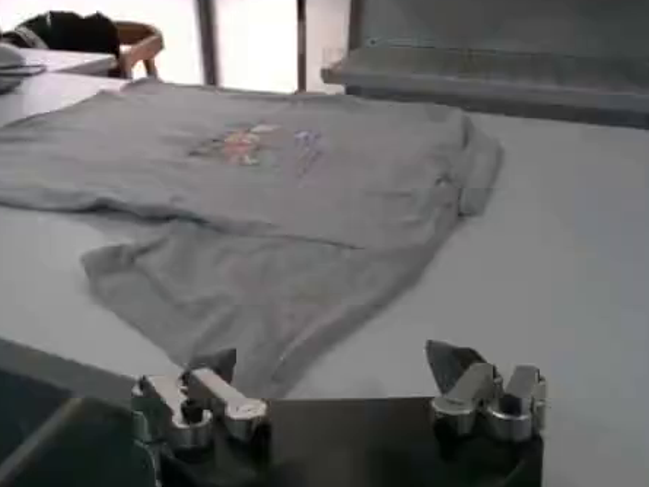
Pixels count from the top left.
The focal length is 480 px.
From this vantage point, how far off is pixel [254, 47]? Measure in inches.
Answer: Roughly 76.6 inches.
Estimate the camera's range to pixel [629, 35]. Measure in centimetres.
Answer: 133.7 centimetres or so.
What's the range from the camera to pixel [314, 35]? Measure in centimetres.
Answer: Depth: 174.5 centimetres.
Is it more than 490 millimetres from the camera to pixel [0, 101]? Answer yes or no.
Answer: yes
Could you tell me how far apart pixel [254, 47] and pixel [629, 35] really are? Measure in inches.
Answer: I get 51.0 inches.
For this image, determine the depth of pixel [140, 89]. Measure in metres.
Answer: Its depth is about 0.779 metres.
